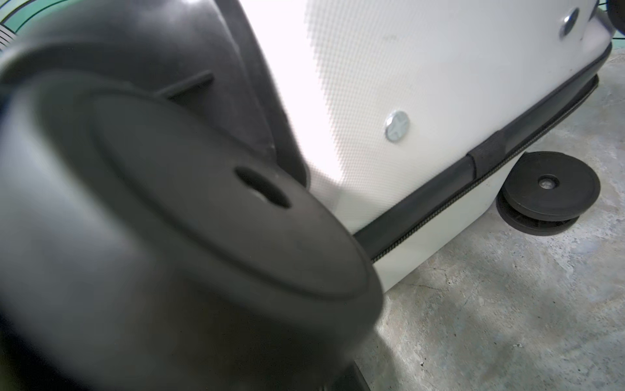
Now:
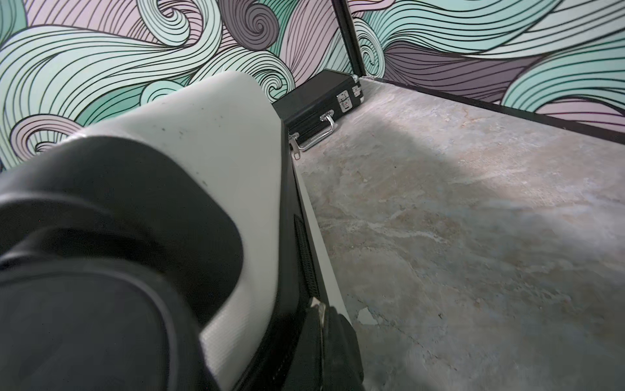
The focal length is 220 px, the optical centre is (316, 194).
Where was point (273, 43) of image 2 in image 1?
out of view
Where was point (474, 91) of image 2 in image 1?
hidden
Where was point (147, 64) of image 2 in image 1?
out of view
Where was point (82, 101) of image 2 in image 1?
out of view
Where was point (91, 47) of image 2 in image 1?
out of view
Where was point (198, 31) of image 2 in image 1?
out of view
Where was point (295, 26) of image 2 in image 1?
out of view
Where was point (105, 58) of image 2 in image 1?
out of view
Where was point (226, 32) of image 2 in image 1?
out of view
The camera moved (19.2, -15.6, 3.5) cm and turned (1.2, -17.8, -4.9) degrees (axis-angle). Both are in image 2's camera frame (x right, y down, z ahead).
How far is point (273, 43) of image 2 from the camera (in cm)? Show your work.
In image 1: out of view, so can't triangulate
Estimated depth ≈ 59.9 cm
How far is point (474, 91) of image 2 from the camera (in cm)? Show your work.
In image 1: hidden, so can't triangulate
Estimated depth ≈ 38.8 cm
